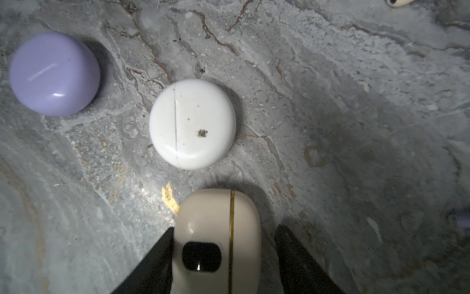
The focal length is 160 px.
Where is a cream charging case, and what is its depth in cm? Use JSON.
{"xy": [216, 262], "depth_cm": 7.4}
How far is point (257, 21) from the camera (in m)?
0.114
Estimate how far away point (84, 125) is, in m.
0.112
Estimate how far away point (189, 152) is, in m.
0.086
